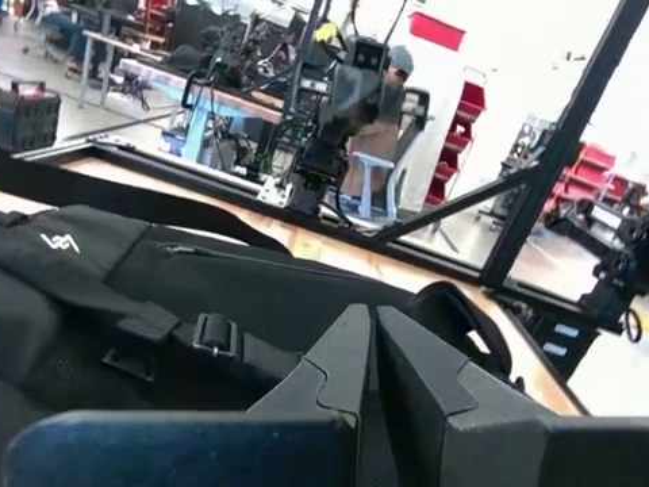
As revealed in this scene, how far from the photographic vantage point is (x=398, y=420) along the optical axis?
0.079m

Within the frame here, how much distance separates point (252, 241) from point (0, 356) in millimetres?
358

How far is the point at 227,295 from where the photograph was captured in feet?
1.198

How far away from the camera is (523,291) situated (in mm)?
858

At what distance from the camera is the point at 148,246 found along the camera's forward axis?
1.268 ft

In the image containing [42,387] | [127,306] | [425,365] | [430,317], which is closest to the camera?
[425,365]

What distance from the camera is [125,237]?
384mm

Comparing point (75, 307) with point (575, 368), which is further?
point (575, 368)

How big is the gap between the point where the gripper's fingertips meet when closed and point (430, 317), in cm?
25.5

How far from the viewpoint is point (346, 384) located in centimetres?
6.5

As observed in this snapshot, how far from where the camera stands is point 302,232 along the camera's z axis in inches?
31.26

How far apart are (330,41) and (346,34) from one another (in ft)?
0.098

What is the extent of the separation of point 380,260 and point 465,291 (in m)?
0.168

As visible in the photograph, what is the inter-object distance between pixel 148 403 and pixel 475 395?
8.82 inches

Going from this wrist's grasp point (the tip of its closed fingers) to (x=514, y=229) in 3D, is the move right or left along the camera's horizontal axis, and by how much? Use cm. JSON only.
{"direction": "right", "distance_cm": 33.7}

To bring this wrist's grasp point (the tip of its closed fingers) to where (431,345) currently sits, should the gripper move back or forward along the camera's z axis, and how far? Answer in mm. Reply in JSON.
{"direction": "back", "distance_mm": 28}

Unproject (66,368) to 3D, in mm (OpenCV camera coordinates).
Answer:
(-134, 65, 227)

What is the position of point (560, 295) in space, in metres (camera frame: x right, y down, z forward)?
(0.495, 0.109, 0.907)

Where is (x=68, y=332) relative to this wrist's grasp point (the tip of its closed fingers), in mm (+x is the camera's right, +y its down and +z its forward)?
(-154, 29, 134)

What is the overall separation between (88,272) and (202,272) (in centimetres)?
9.5

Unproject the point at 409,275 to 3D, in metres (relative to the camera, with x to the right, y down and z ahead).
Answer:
(0.153, 0.057, 0.789)

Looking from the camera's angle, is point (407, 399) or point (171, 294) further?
point (171, 294)

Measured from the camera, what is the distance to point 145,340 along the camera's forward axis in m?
0.252

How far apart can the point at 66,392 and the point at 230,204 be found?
59.3 centimetres

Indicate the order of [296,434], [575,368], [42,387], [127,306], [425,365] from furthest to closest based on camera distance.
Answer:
[575,368]
[127,306]
[42,387]
[425,365]
[296,434]

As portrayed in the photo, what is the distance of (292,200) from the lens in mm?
786

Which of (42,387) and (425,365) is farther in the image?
(42,387)
